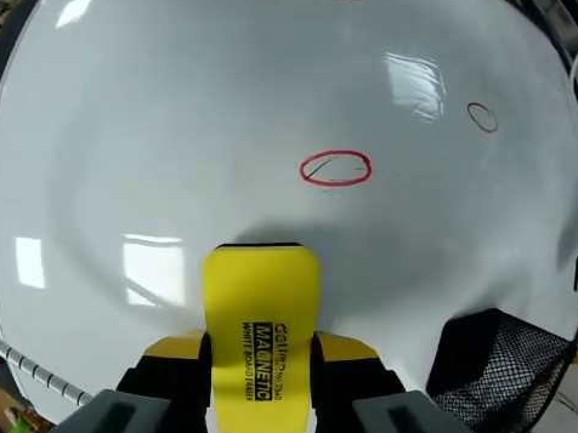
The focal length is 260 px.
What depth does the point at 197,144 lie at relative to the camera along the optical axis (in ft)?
0.46

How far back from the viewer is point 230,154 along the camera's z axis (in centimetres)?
14.2

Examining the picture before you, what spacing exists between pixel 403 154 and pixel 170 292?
170 mm

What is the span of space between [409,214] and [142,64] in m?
0.21

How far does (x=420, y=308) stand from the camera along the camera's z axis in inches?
6.02

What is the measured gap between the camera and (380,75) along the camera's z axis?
0.15 metres

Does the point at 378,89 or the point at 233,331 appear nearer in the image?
the point at 233,331

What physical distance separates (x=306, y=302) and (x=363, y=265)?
0.07m

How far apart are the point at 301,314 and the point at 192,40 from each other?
7.18 inches

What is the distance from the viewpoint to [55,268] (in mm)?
130

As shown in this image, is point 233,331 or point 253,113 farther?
point 253,113

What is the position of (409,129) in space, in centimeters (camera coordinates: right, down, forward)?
(8.2, -5.8, 15.1)

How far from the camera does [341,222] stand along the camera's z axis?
14.7cm

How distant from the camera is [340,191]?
0.15m

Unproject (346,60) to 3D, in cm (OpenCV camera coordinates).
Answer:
(4.2, -10.6, 14.8)

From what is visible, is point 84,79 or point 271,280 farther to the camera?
point 84,79

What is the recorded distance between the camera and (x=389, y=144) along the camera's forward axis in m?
0.15

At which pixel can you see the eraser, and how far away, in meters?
(260, 297), 0.092 meters
